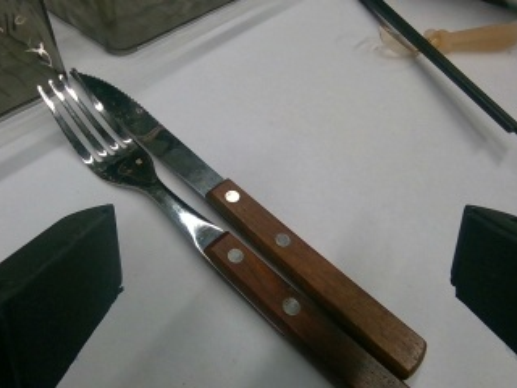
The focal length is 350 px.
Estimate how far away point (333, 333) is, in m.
0.116
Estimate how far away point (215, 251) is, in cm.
13.0
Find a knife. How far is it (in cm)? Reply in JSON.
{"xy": [369, 322], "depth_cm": 11.9}
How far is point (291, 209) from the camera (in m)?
0.155
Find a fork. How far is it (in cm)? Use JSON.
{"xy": [113, 157], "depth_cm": 15.5}
